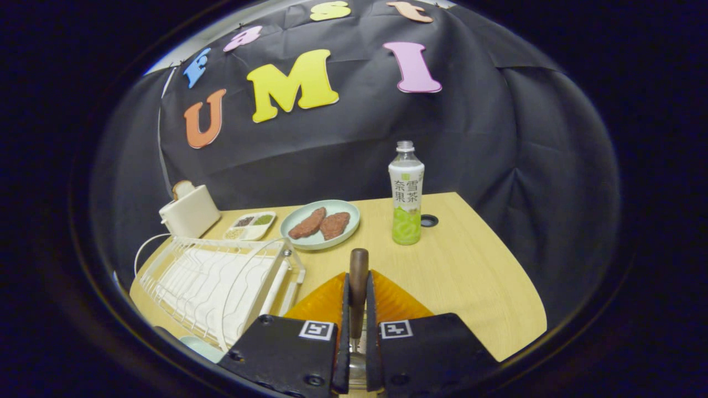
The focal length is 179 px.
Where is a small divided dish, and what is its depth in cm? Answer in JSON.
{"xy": [251, 225], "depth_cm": 45.8}
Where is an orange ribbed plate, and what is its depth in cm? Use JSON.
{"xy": [396, 303], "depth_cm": 9.3}
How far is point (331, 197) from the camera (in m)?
0.637
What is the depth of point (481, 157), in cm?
52.4
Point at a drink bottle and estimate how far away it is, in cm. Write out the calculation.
Pixel: (406, 193)
Endpoints: (392, 192), (422, 192)
Size in pixels = 422 - 392 = 30 px
Real size ~ 4.8 cm
Depth = focal length * real size / size in pixels = 179 * 4.8 / 30 = 28.6 cm
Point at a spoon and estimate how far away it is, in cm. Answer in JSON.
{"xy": [359, 271], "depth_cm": 12.5}
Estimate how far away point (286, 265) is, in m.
0.293
